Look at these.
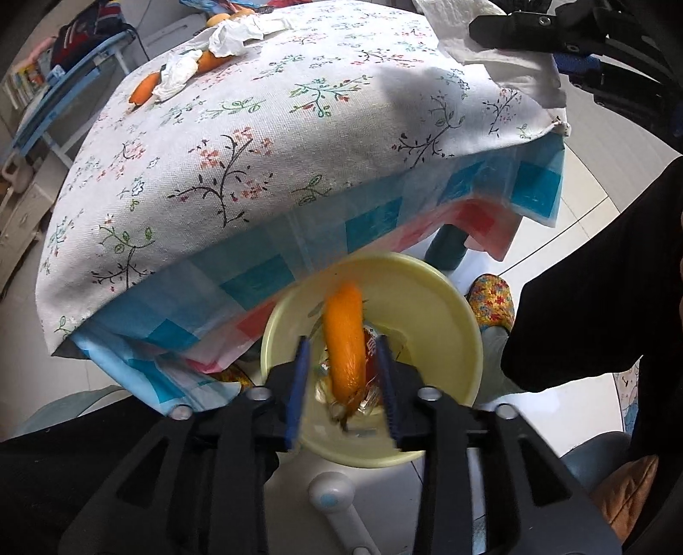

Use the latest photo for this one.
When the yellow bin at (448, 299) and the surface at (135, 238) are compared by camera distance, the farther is the yellow bin at (448, 299).
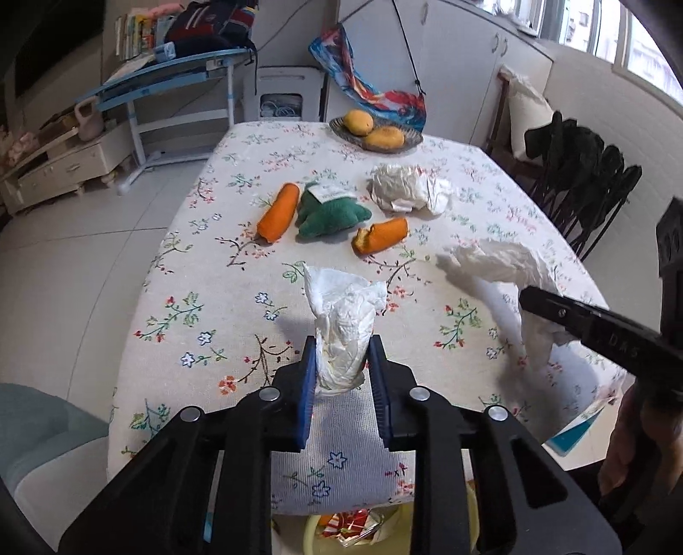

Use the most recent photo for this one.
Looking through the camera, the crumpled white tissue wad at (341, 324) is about 11.1 cm away.
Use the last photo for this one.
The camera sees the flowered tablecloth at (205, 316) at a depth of 15.2 cm.
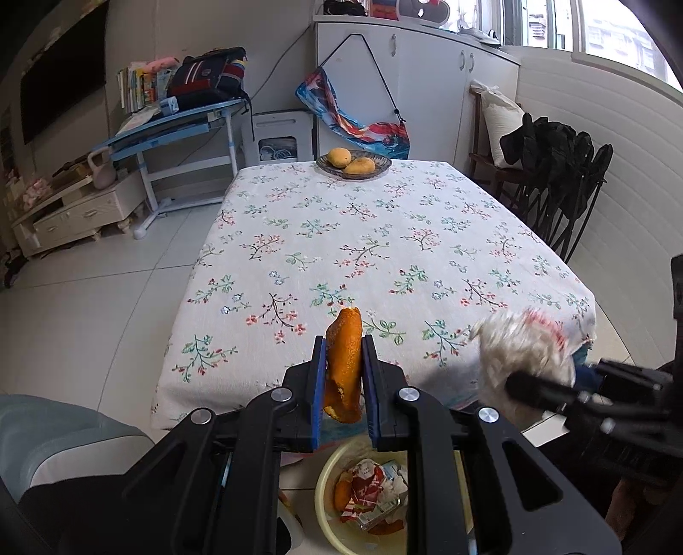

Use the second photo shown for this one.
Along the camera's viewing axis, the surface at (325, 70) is 84.6 cm out.
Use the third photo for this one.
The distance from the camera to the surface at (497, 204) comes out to 40.8 cm.
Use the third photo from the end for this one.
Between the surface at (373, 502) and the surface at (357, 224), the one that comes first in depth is the surface at (357, 224).
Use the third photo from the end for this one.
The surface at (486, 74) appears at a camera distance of 12.8 cm.
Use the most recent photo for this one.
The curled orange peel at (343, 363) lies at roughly 10.4 cm from the camera.
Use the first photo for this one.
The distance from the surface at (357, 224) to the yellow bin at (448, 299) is 12.7 cm.
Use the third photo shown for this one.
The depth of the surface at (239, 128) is 113.1 cm.
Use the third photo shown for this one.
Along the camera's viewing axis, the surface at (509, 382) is 11.5 cm out.
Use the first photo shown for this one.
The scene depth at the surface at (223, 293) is 19.7 cm.
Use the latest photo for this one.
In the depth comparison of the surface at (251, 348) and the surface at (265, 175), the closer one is the surface at (251, 348).
